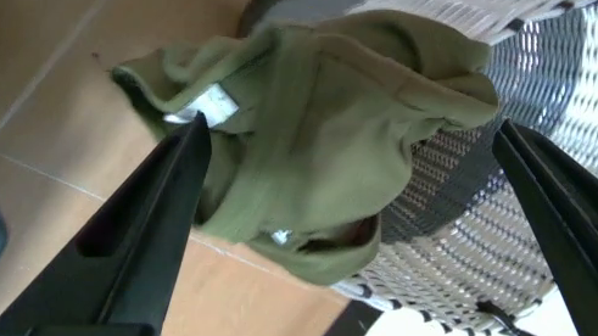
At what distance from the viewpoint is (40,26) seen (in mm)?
470

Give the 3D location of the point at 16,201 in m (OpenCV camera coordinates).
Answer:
(-0.377, 0.044, 0.553)

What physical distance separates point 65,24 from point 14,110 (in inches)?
4.83

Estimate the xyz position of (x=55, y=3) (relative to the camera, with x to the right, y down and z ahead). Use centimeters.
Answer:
(-28.1, -19.1, 46.5)

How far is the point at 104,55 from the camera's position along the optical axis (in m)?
0.514

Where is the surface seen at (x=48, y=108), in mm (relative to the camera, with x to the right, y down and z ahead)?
(-316, -75, 516)

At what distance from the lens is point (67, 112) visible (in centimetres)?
52.8

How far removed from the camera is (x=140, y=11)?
50.8 cm

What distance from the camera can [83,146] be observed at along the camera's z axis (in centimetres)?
55.7

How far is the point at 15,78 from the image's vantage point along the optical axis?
485 millimetres

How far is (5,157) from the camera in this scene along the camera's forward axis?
1.710ft

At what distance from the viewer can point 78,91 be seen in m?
0.522

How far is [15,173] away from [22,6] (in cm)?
21.2

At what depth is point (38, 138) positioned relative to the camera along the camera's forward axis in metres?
0.527
